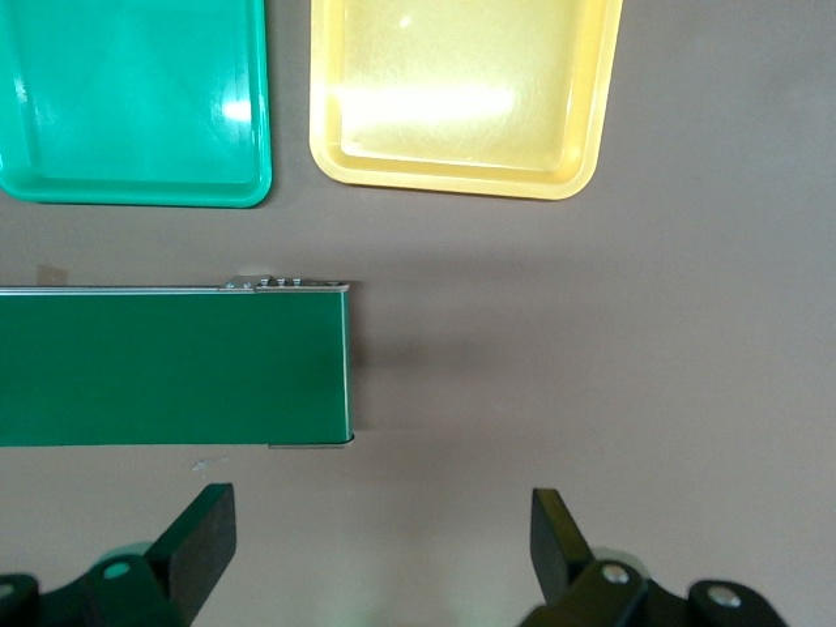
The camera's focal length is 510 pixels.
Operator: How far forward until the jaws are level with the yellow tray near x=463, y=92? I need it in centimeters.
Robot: I'd say 33.6 centimeters.
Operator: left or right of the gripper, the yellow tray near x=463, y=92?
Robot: Looks like right.
